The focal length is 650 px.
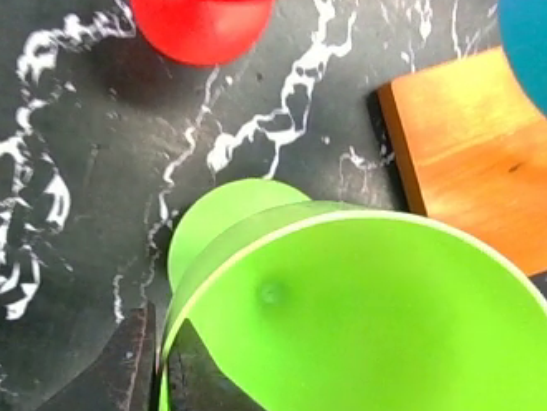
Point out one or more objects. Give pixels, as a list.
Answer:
- glass wall (365,323)

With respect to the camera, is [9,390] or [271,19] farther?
[271,19]

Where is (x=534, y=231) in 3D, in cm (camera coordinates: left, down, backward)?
(-13.5, 1.4, -36.3)

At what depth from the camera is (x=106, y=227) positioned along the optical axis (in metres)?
0.328

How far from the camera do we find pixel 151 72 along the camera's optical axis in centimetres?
33.5

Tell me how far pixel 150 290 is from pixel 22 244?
0.230ft

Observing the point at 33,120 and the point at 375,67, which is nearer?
the point at 33,120

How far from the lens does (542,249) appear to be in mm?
365

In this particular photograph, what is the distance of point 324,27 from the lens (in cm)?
35.8

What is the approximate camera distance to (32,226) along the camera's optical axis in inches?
12.54

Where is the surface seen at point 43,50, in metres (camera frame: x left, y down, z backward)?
(0.116, -0.079, -0.321)

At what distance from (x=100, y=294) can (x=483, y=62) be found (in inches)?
9.07

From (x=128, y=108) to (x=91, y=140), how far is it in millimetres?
25

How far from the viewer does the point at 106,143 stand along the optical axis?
1.078 ft

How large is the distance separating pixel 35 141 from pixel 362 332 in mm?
211

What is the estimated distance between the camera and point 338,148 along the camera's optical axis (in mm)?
359

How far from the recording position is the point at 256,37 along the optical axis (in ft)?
1.135

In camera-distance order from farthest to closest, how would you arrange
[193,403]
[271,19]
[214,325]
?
[271,19] > [214,325] > [193,403]
